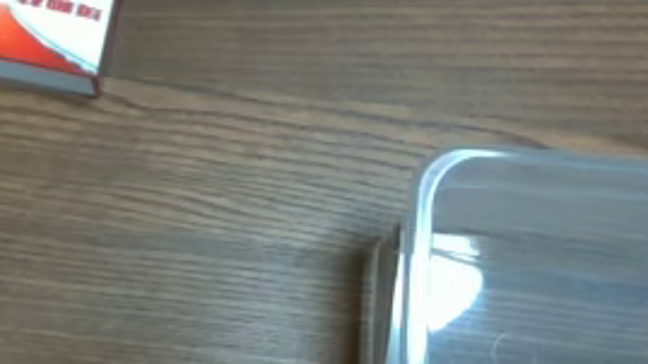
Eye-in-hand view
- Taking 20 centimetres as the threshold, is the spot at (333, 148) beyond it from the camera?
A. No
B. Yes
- B.
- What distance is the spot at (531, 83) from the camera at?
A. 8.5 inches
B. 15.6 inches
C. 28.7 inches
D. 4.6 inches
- B.
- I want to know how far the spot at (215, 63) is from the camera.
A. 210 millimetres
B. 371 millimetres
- B.
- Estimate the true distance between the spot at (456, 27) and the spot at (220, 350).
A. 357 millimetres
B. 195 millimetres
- B.
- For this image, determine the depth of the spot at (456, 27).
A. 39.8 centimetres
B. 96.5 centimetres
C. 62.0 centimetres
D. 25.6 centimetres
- A.
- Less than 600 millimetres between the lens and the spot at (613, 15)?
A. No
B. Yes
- B.
